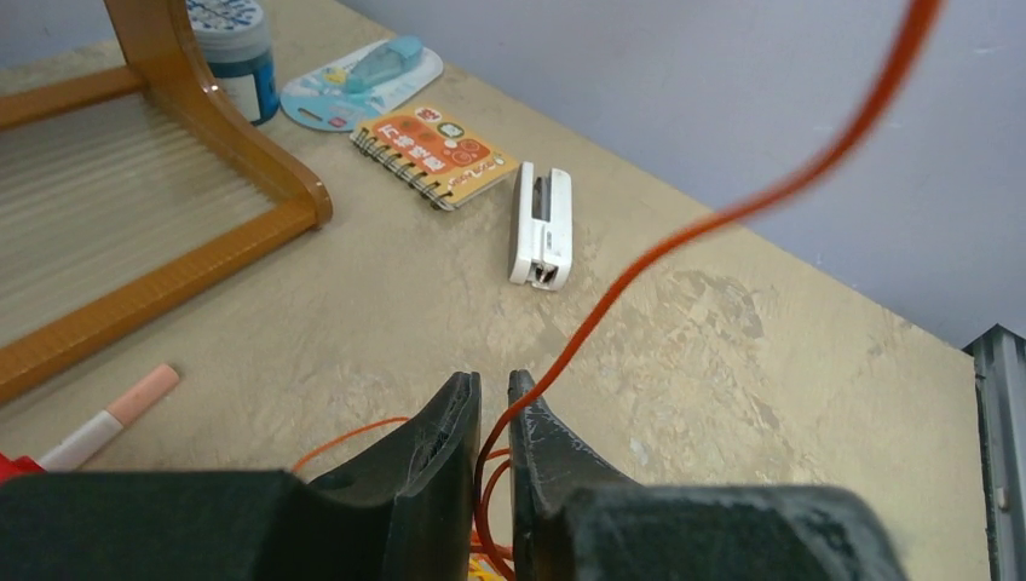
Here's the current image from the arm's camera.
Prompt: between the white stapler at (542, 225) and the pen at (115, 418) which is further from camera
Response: The white stapler

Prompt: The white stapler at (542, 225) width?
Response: 39 millimetres

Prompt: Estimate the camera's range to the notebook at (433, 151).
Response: 392 millimetres

